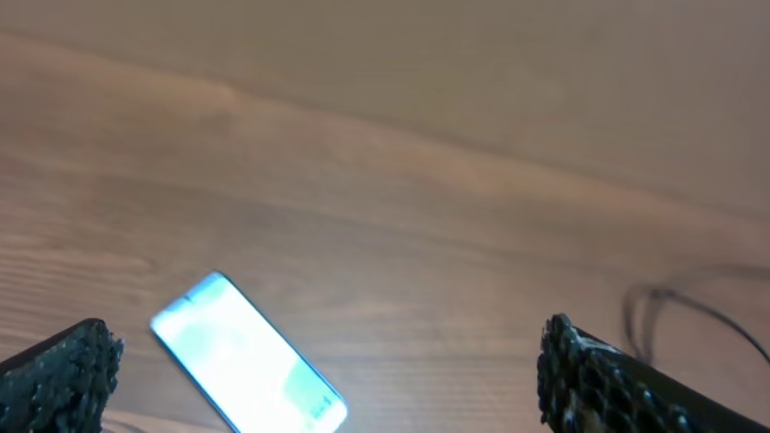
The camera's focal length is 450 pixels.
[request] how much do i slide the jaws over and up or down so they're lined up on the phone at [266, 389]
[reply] 5 cm left; 23 cm down
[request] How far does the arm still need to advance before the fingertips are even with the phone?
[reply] approx. 18 cm
